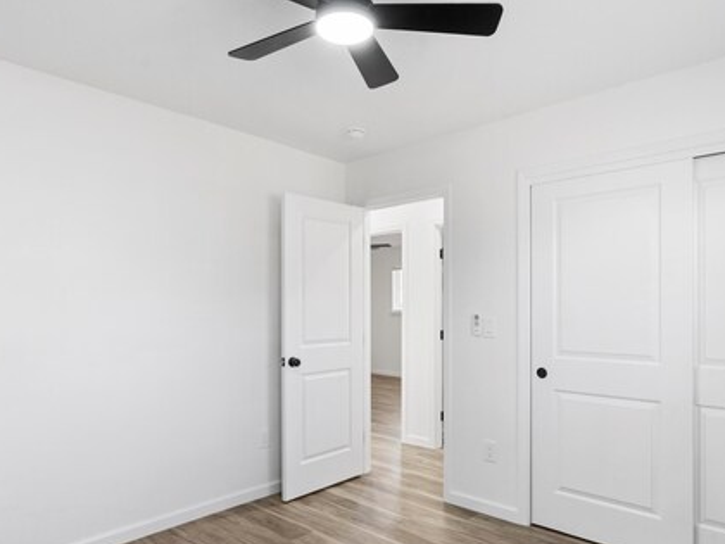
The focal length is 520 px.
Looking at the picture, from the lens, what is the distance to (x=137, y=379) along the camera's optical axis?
2952 mm

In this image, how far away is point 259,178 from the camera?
368 centimetres

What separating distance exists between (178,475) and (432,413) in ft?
7.97

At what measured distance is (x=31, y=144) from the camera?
8.68 ft

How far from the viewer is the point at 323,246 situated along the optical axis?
3.80 m

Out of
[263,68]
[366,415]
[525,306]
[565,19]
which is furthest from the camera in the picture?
[366,415]

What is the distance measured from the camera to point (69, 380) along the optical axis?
2.69 m

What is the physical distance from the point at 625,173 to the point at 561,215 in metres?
0.39

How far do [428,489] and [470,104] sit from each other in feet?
8.60

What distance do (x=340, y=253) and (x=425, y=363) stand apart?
1552mm

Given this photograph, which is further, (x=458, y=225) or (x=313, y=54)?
(x=458, y=225)

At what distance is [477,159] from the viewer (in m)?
3.42

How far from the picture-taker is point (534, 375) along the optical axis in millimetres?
3093

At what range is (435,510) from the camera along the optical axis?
129 inches

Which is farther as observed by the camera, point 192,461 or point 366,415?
point 366,415

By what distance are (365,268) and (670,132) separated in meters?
2.20

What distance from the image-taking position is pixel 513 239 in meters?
3.21

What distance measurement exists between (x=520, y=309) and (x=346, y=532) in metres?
1.69

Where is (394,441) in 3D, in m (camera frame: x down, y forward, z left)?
(1.69, 5.00, -0.32)

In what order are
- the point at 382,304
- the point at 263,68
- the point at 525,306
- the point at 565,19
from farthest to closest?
the point at 382,304 → the point at 525,306 → the point at 263,68 → the point at 565,19

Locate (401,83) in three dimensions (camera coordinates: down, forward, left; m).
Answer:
(-0.99, 2.82, -0.21)

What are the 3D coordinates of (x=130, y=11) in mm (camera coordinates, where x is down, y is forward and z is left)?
(-1041, 2166, 935)
